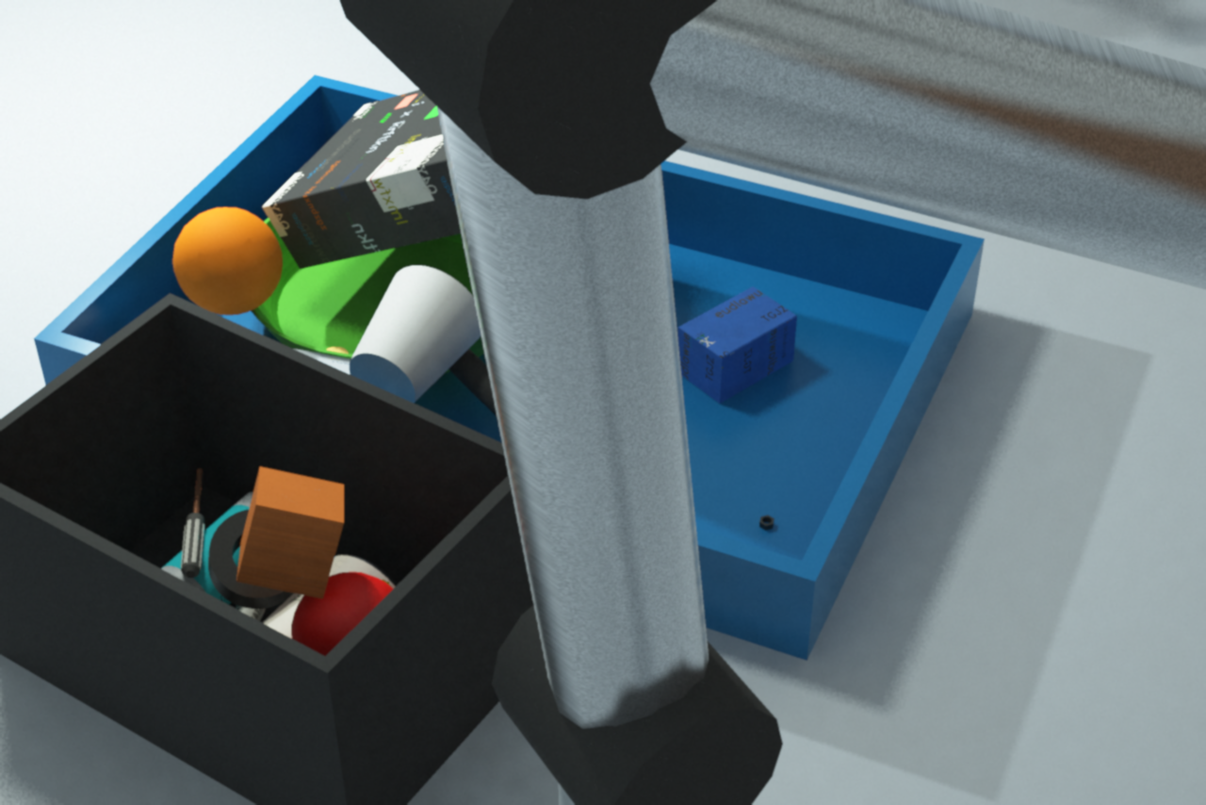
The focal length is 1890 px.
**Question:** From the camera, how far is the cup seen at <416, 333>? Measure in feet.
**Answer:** 4.4 feet.

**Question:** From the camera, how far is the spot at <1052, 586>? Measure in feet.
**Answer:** 4.2 feet.

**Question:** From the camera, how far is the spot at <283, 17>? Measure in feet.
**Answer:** 6.2 feet.

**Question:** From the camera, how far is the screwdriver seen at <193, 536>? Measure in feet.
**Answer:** 4.1 feet.

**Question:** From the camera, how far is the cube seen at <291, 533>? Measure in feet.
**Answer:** 3.6 feet.

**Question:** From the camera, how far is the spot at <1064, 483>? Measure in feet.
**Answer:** 4.5 feet.

